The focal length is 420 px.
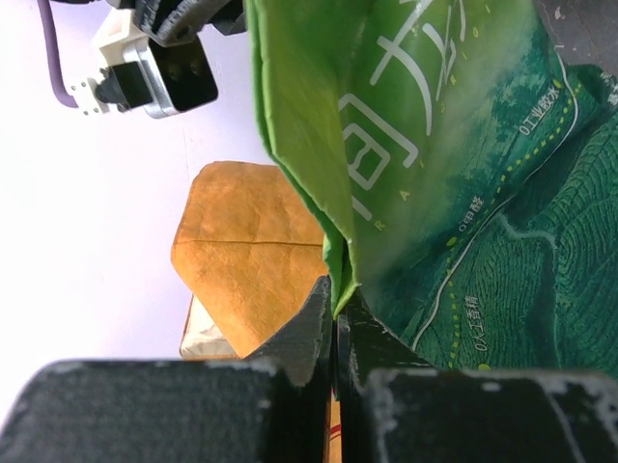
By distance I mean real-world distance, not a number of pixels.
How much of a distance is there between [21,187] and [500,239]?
0.54 meters

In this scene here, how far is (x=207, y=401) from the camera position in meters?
0.03

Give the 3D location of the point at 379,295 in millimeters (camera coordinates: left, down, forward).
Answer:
(-25, 23, 147)

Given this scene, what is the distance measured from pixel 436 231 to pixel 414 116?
1.75 inches

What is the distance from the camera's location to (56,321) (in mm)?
509

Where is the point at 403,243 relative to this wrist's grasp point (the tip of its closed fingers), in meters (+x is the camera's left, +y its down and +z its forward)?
(-0.024, -0.015, 0.001)

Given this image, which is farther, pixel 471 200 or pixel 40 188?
pixel 40 188

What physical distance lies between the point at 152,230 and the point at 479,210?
18.18 inches

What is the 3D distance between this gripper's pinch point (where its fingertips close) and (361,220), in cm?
2.5

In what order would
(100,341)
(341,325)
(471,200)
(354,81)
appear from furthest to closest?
(100,341), (471,200), (354,81), (341,325)

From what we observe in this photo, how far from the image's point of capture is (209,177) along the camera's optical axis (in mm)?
383

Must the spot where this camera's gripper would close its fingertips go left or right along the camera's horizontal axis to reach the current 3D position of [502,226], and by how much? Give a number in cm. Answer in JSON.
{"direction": "right", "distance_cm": 7.2}

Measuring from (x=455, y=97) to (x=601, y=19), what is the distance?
19.6cm

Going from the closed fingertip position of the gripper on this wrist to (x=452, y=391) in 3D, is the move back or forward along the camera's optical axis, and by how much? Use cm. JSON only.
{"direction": "back", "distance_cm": 11.7}

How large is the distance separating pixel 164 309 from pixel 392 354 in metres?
0.50

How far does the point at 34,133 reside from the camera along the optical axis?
51.9 cm

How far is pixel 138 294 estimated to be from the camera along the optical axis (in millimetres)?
530

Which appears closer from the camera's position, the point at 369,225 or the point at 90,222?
the point at 369,225

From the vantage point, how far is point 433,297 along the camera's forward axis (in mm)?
157

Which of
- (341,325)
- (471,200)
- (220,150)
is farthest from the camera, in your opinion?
(220,150)

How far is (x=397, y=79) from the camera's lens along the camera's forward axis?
0.444 ft

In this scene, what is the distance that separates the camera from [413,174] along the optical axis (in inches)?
5.79

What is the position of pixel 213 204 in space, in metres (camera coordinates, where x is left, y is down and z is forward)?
(0.078, -0.023, 0.352)

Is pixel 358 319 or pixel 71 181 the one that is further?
pixel 71 181

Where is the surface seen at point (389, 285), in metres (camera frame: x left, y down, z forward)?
(-0.030, 0.019, 0.150)

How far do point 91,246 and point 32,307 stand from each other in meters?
0.09

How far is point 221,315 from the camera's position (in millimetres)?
293
